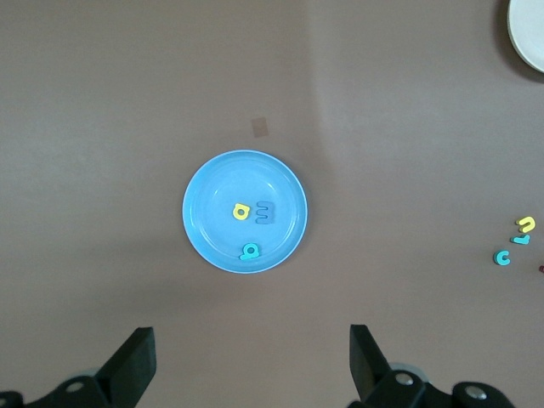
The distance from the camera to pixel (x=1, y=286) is 55cm.
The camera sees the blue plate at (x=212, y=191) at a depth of 54cm.
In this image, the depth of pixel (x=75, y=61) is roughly 52cm.
